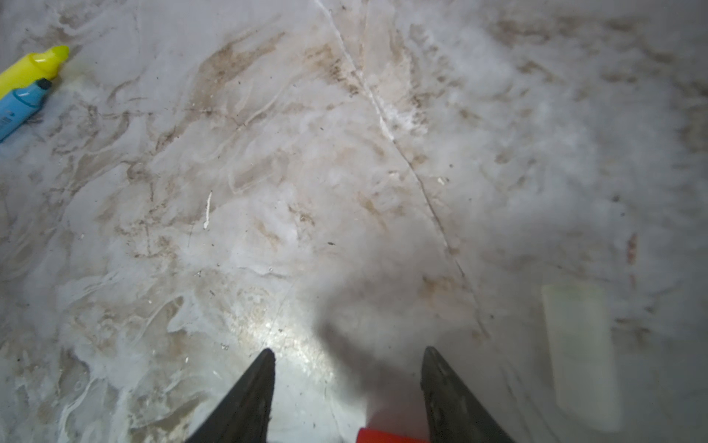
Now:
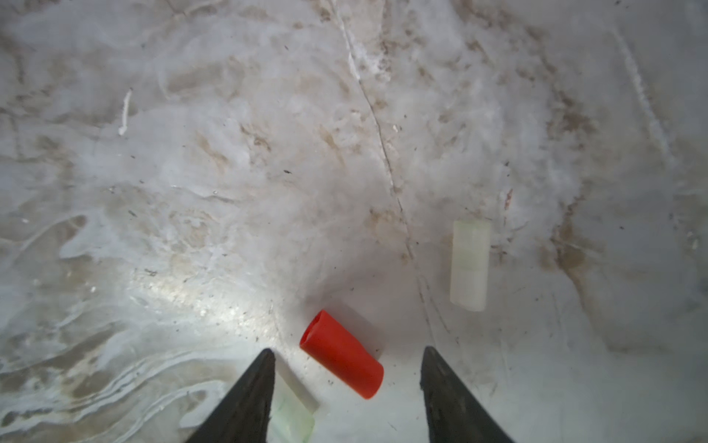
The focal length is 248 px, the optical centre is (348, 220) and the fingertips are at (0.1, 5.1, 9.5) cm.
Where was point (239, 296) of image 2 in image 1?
[294, 375]
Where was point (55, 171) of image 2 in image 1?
[167, 262]
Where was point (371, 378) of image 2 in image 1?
out of view
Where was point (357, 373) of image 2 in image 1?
out of view
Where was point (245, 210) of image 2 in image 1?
[296, 284]
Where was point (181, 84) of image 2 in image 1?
[243, 180]
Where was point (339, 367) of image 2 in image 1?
out of view
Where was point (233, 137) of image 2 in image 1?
[283, 217]
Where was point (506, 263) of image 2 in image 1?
[653, 346]
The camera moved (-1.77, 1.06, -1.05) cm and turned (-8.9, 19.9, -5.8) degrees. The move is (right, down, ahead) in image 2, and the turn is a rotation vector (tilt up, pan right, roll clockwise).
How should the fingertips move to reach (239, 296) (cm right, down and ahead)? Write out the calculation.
Match in image 1: (294, 375)
Lens distortion: small
Without the rotation = (294, 375) rotated by (8.9, -19.9, 5.8) degrees = (186, 334)
Parallax in x = 186 - 239 = -53 px
Pixels from centre = 186 - 348 = -162 px
Depth = (focal length × move right - pixels from centre × move ahead) / parallax = (248 × (-1.77) - (-162) × (-1.05)) / (-53) = (-438.96 - 170.1) / (-53) = -609.06 / (-53) = 11.5 cm
Right of the camera ≈ -5.1 cm
Down from the camera ≈ 3.3 cm
Offset = (right, down, depth) - fingertips = (-5.1, 3.3, 11.5) - (0.1, 5.1, 9.5) = (-5.2, -1.8, 2.0) cm
Is that point where the fingertips would close? no
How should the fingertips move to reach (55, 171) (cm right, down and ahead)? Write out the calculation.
Match in image 1: (167, 262)
Lens distortion: small
Without the rotation = (167, 262) rotated by (8.9, -19.9, 5.8) degrees = (-19, 201)
Parallax in x = -19 - 55 = -74 px
Pixels from centre = -19 - 348 = -367 px
Depth = (focal length × move right - pixels from centre × move ahead) / parallax = (248 × (-1.77) - (-367) × (-1.05)) / (-74) = (-438.96 - 385.35) / (-74) = -824.31 / (-74) = 11.1 cm
Right of the camera ≈ -13.2 cm
Down from the camera ≈ -2.0 cm
Offset = (right, down, depth) - fingertips = (-13.2, -2.0, 11.1) - (0.1, 5.1, 9.5) = (-13.3, -7.1, 1.6) cm
Is that point where the fingertips would close? no
